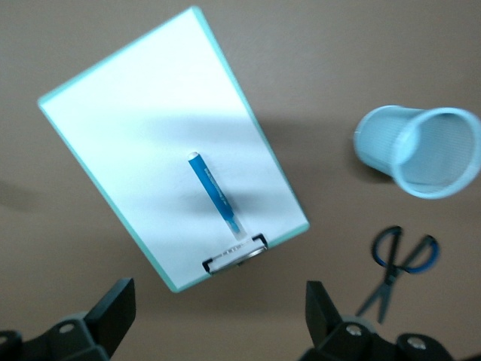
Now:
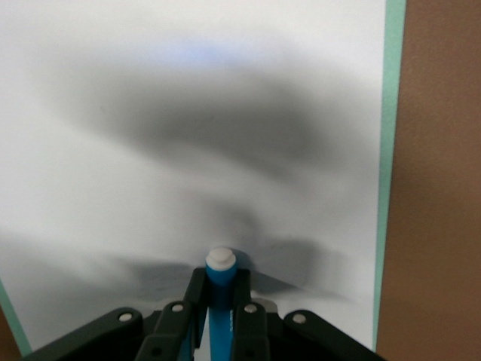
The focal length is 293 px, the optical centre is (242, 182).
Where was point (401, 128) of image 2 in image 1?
[236, 76]
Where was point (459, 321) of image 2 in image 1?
[307, 142]
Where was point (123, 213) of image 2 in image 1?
[153, 154]
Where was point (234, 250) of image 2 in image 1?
[201, 151]
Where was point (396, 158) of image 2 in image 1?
[241, 87]
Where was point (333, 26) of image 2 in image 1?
[194, 53]
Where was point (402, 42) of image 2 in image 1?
[220, 48]
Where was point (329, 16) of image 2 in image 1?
[191, 51]
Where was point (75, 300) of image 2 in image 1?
[149, 204]
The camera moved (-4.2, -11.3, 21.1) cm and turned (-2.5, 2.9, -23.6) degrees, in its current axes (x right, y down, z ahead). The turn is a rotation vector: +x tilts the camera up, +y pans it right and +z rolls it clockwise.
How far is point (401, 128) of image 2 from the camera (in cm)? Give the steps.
In image 1: (236, 76)
Lens distortion: small
Corrected for the turn = (236, 76) rotated by (2.5, -2.9, 23.6) degrees = (268, 65)
Disparity in x = 268 - 401 = -133 px
Pixels from centre = 268 - 242 = 26 px
Depth = (focal length * move right - pixels from centre * move ahead) / disparity = (293 * (-4.2) - 26 * 21.1) / (-133) = (-1230.6 - 548.6) / (-133) = -1779.2 / (-133) = 13.4 cm
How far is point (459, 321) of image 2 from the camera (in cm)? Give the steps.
In image 1: (307, 142)
Lens distortion: small
Corrected for the turn = (307, 142) rotated by (2.5, -2.9, 23.6) degrees = (305, 156)
Disparity in y = 156 - 321 = -165 px
Pixels from centre = 156 - 182 = -26 px
Depth = (focal length * move down - pixels from centre * move ahead) / disparity = (293 * (-11.3) - (-26) * 21.1) / (-165) = (-3310.9 - (-548.6)) / (-165) = -2762.3 / (-165) = 16.7 cm
